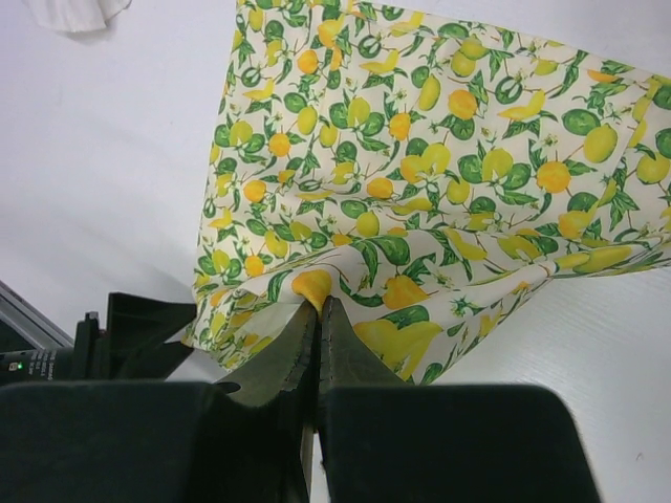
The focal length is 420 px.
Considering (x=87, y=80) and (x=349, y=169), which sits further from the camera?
(x=87, y=80)

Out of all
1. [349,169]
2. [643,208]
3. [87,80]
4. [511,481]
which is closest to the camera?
[511,481]

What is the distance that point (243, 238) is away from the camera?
15.49 inches

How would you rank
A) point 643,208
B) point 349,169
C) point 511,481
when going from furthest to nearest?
point 349,169
point 643,208
point 511,481

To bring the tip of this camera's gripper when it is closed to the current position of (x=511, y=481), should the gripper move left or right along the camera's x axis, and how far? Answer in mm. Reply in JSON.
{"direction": "right", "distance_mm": 18}

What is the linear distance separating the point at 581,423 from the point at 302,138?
31.7cm

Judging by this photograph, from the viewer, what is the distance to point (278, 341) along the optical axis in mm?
103

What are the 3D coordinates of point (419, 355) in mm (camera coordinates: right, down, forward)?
(41, 51, 208)

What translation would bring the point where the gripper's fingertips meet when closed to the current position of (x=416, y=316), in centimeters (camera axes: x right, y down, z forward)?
(4.7, 1.3, 6.8)

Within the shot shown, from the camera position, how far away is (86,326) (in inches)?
13.61

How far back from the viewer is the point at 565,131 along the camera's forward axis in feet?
0.929

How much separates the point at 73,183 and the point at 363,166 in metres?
0.393

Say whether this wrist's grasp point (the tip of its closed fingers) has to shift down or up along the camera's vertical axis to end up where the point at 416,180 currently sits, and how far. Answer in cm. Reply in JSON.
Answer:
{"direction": "up", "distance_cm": 7.8}

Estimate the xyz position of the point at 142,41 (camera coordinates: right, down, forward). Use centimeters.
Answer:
(-21.3, -23.3, 44.7)

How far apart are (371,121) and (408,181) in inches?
2.29

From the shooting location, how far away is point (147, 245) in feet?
1.549

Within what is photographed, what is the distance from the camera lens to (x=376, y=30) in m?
0.336

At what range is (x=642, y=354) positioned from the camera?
0.283 meters

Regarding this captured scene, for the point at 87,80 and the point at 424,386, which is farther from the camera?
the point at 87,80

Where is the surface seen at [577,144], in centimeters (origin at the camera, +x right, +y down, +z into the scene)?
(16.4, -7.6, 28.1)

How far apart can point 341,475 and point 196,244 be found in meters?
0.438

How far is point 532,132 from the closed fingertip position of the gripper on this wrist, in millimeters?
228

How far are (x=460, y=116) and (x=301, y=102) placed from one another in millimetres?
141

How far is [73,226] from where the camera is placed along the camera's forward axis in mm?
525

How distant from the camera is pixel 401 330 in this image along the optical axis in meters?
0.207

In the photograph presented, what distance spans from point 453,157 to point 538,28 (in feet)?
0.346
